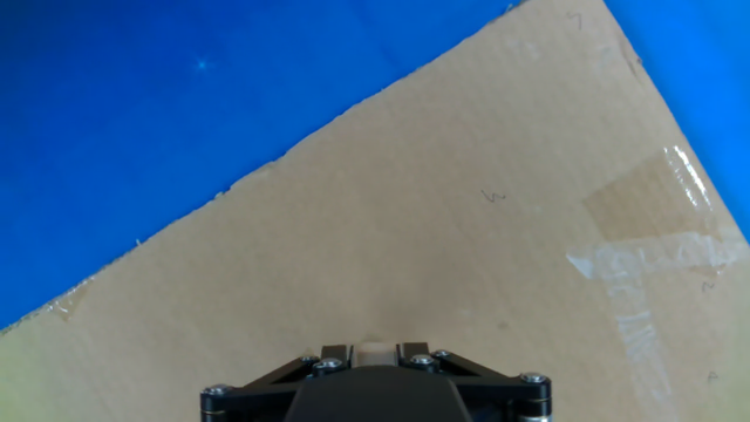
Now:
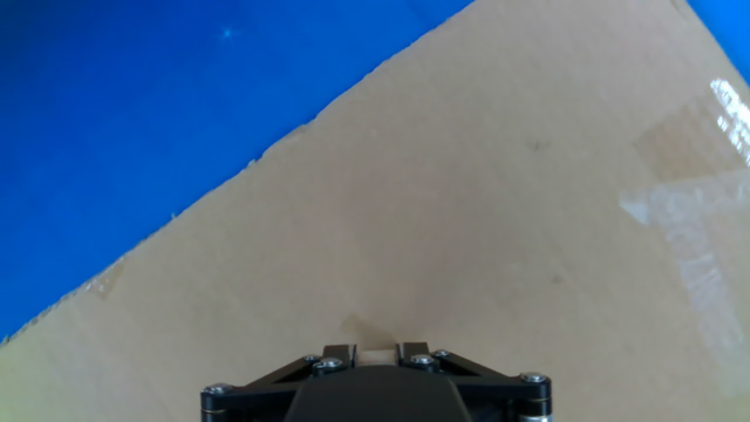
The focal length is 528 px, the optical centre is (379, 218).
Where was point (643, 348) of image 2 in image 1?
[580, 393]
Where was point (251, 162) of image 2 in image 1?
[218, 194]
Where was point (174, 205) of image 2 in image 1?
[139, 232]
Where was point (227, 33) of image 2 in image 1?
[202, 65]
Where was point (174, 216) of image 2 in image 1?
[139, 242]
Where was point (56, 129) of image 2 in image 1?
[24, 148]
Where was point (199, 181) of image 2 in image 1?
[166, 209]
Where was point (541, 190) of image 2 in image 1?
[496, 240]
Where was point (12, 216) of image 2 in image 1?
out of view
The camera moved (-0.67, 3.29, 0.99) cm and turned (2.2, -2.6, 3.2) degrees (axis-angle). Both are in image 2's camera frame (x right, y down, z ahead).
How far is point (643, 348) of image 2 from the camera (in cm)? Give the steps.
Same point in image 1: (580, 393)
Lens distortion: small
With the camera's turn undone = (580, 393) rotated by (-2.2, 2.6, -3.2) degrees = (621, 407)
Parallax in y = 407 − 348 = 59 px
Pixels from centre = 407 − 218 = 189 px
Depth = (focal length × move down − pixels from centre × move ahead) / parallax = (528 × 3.29 − 189 × 0.99) / 59 = (1737.12 − 187.11) / 59 = 1550.01 / 59 = 26.3 cm
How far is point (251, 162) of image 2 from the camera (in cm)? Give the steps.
Same point in image 1: (218, 194)
Lens distortion: small
With the camera's turn undone = (218, 194) rotated by (-2.2, 2.6, -3.2) degrees = (243, 223)
Parallax in y = 223 − 162 = 61 px
Pixels from centre = 223 − 218 = 5 px
Depth = (focal length × move down − pixels from centre × move ahead) / parallax = (528 × 3.29 − 5 × 0.99) / 61 = (1737.12 − 4.95) / 61 = 1732.17 / 61 = 28.4 cm
